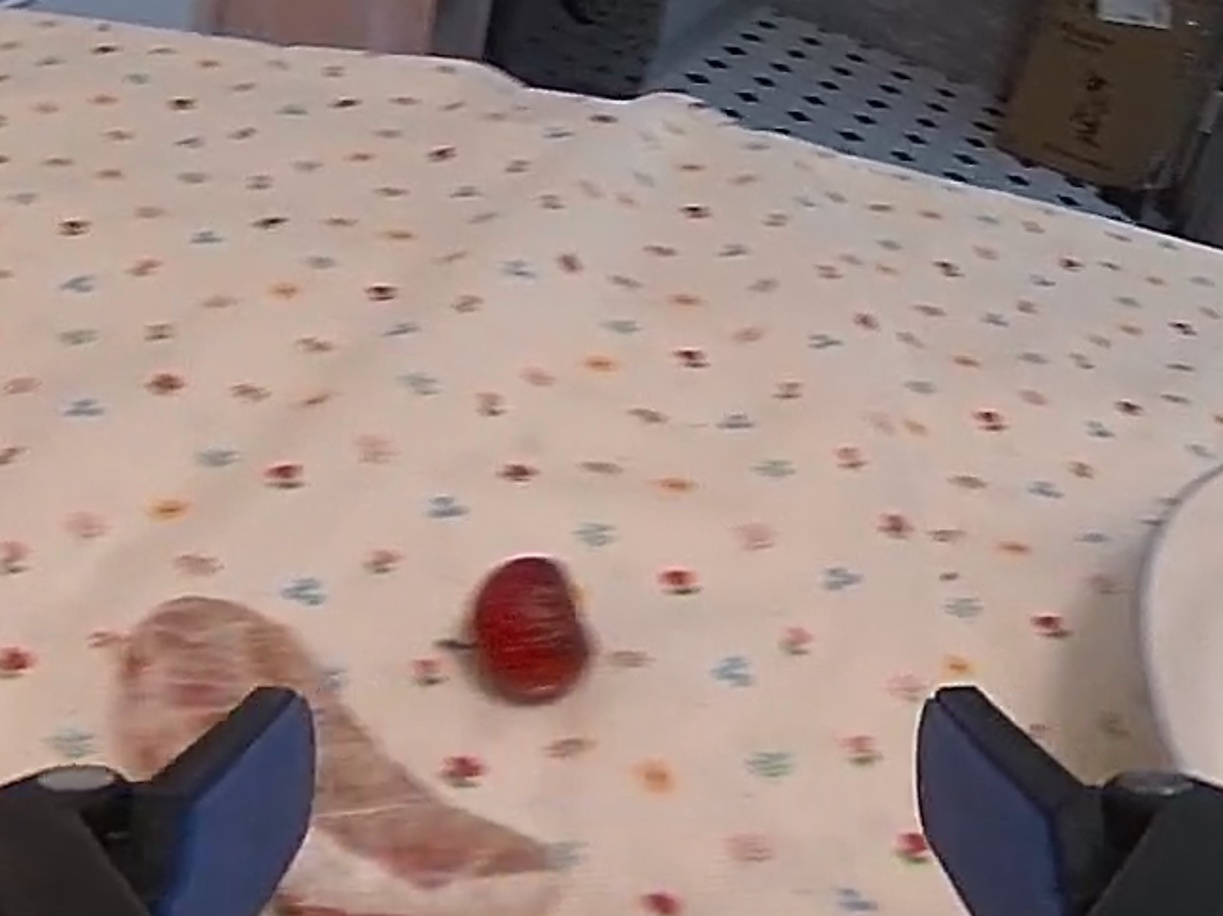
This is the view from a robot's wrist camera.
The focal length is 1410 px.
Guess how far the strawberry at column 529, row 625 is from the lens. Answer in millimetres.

It's 259 millimetres away.

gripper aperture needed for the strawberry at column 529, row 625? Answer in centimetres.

That'd be about 2.2 centimetres.

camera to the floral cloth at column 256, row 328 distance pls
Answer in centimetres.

Around 34.7 centimetres.

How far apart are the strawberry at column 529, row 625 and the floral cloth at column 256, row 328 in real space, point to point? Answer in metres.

Best guess: 0.129 metres.

